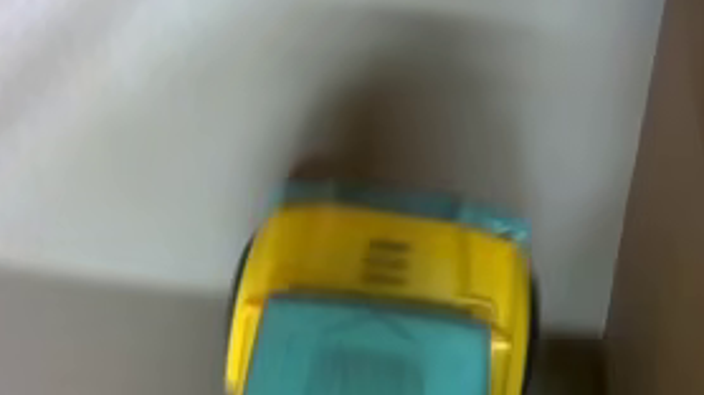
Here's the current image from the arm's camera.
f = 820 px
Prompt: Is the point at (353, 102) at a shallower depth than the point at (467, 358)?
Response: no

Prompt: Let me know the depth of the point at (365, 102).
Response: roughly 18.8 centimeters

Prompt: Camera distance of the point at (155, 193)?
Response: roughly 19.8 centimeters

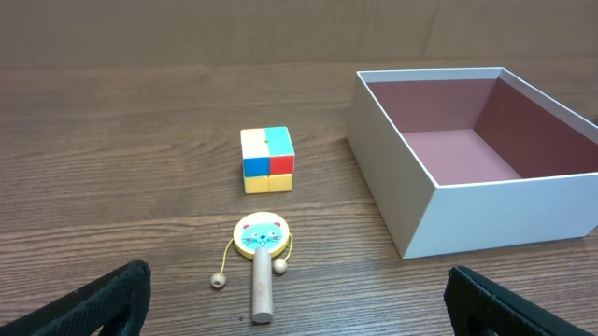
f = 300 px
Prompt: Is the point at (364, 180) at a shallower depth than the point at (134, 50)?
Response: yes

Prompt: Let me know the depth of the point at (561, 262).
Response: roughly 27.1 centimeters

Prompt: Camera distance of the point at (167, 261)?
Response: roughly 25.7 centimeters

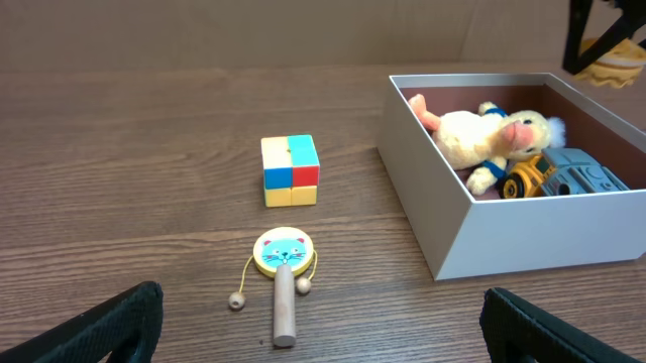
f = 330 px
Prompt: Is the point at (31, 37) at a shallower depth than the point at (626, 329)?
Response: no

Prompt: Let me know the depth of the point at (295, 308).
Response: roughly 24.5 centimeters

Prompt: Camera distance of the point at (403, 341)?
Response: roughly 22.9 centimeters

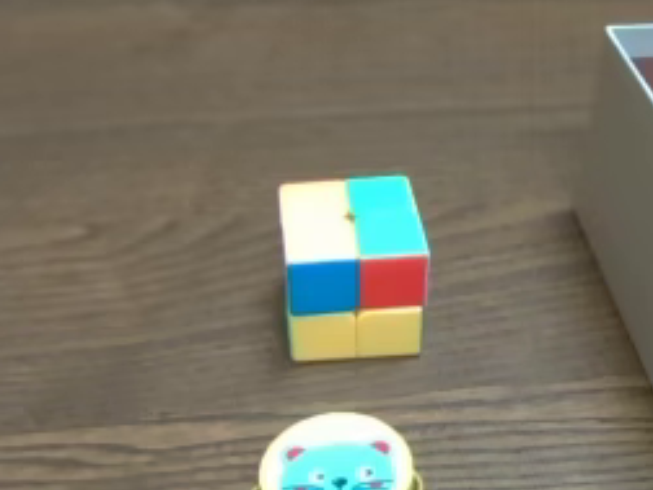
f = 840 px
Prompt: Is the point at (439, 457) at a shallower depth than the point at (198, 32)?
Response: yes

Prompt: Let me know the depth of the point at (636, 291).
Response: roughly 31.4 centimeters

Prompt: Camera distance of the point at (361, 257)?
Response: roughly 29.0 centimeters

